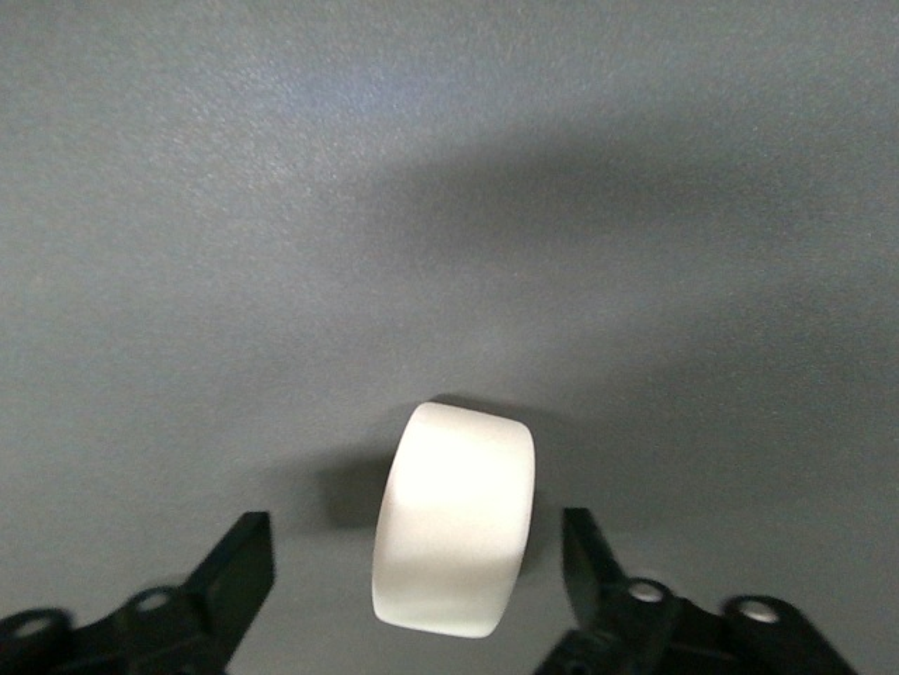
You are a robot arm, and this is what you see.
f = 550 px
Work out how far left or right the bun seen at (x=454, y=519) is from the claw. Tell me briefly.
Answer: Maybe 11 mm right.
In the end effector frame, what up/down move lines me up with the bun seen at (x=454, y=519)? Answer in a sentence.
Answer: Go 25 mm up.
